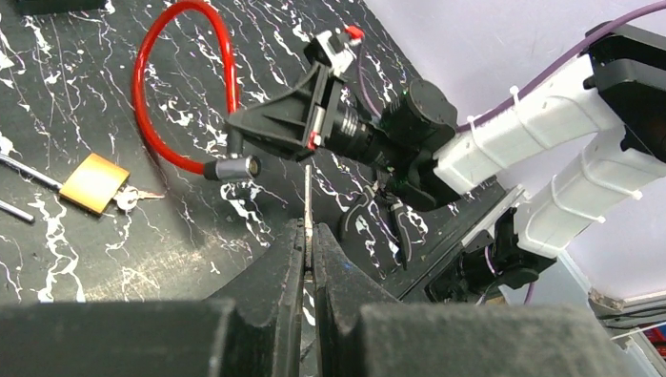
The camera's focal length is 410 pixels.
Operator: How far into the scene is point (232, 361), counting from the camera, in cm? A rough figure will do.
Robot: 4
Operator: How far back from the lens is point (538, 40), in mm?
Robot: 726
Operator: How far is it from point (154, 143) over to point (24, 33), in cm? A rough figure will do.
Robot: 20
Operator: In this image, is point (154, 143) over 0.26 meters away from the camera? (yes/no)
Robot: Yes.
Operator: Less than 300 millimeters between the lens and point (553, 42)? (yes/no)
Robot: No.
